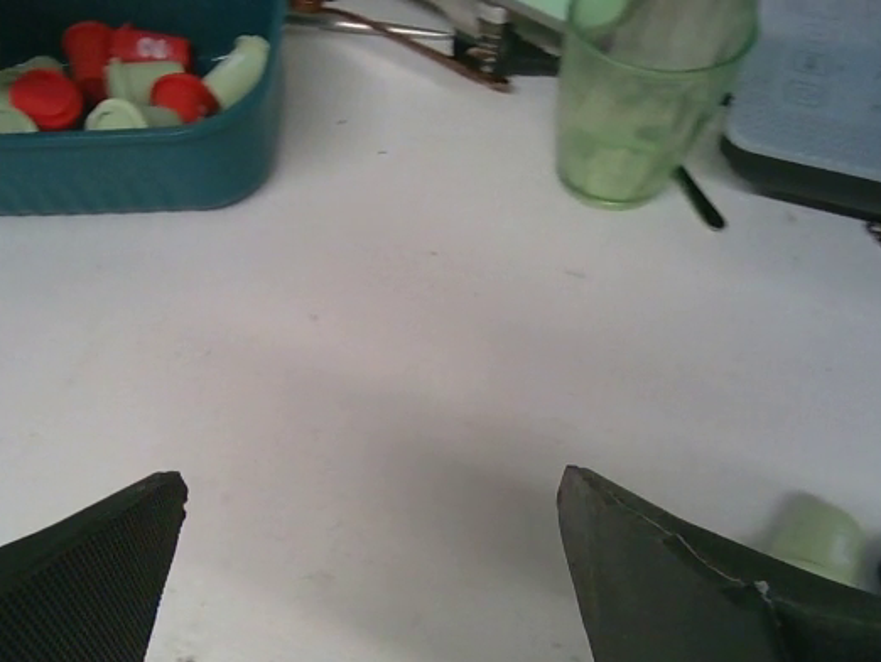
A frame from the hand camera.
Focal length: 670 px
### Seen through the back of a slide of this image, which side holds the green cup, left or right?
Left

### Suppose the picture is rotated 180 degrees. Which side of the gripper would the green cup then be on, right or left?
Left

